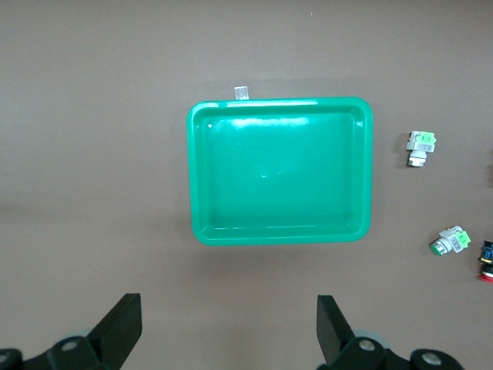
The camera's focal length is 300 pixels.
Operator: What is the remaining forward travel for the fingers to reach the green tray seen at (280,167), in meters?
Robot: 0.410
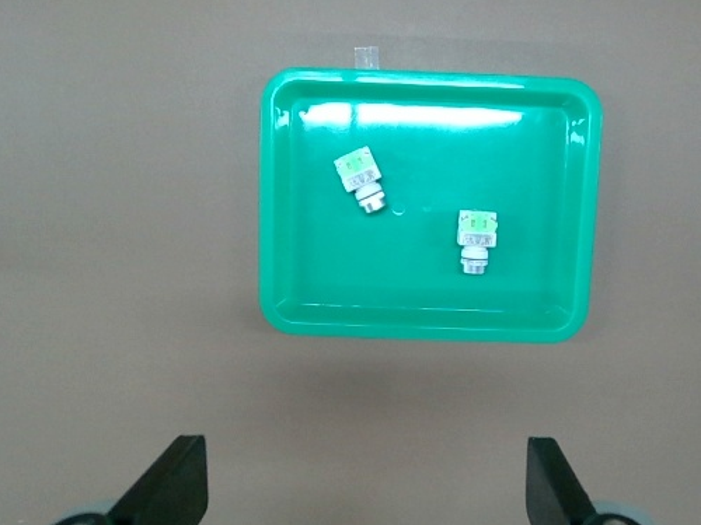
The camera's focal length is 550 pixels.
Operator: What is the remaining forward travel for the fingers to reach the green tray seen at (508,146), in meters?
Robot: 0.405
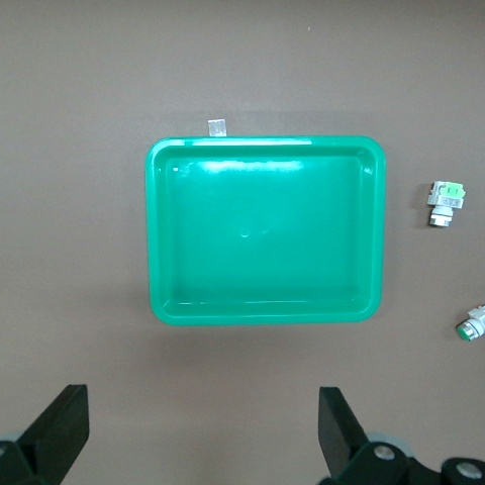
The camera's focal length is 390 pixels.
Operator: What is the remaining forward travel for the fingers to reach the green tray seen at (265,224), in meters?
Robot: 0.417
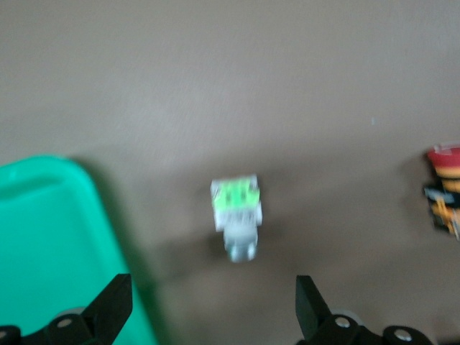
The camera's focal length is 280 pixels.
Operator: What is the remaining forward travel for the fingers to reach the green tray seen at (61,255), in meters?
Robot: 0.079
